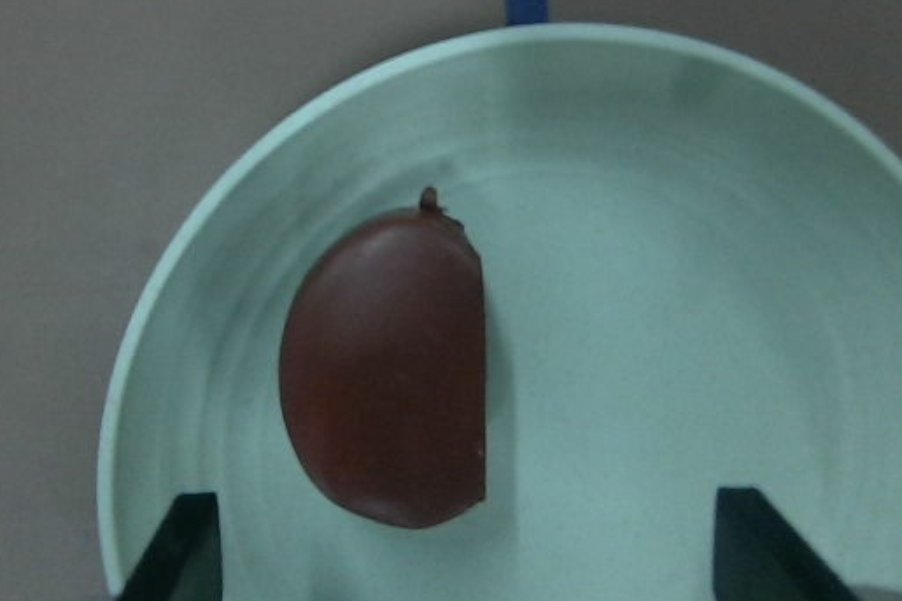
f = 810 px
Q1. Along the approach axis only, how far from the fingertips to the pale green plate at (718, 268) in metres? Answer in JSON.
A1. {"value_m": 0.034}

Q2. Are you pointing at the pale green plate at (718, 268) closely enough that the miss is under 0.05 metres? Answer in JSON.
A2. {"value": false}

